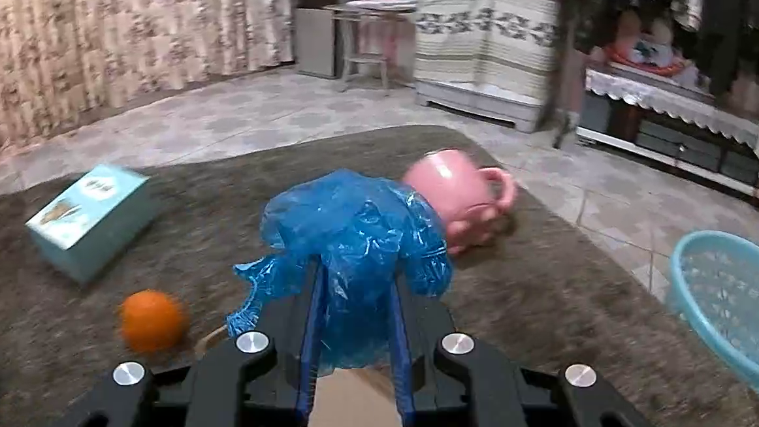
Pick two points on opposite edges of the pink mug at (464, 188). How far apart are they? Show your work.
True span: about 8.7 cm
Edges: (439, 150), (494, 235)
Span in pixels = sqrt((494 - 439)^2 + (235 - 150)^2) = 101 px
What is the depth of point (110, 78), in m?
2.054
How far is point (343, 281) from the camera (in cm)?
10.7
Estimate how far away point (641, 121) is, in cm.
161.5
